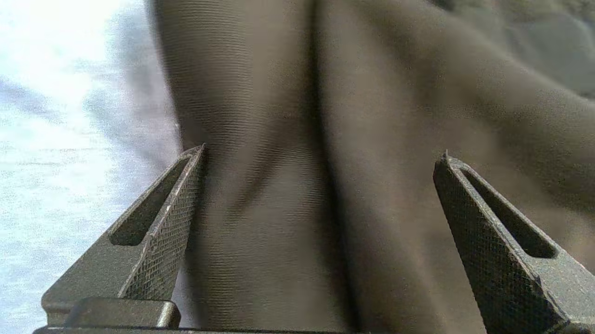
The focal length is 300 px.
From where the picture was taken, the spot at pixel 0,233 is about 0.107 m away.
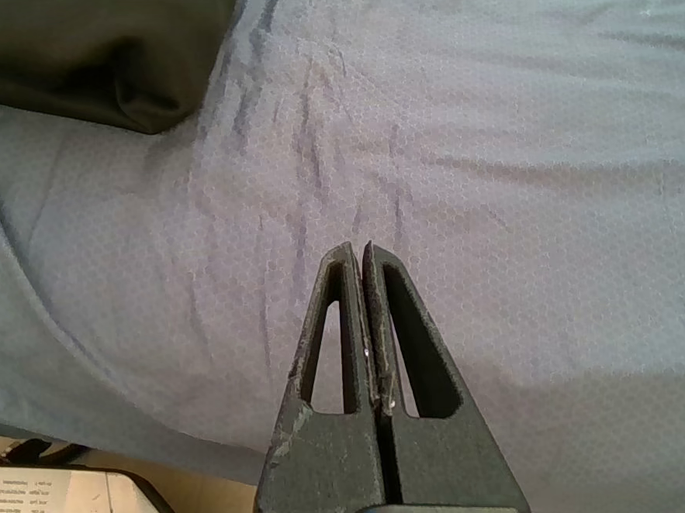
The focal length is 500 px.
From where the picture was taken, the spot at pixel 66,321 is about 0.306 m away.
